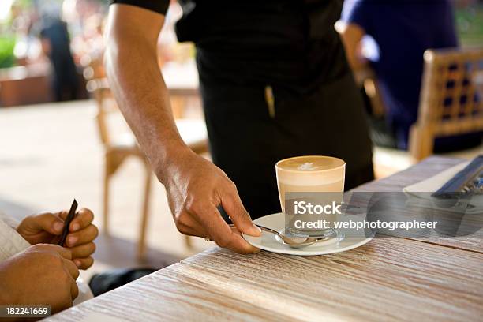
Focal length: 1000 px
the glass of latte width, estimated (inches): 3.0
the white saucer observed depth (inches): 45.6
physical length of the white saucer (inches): 5.8
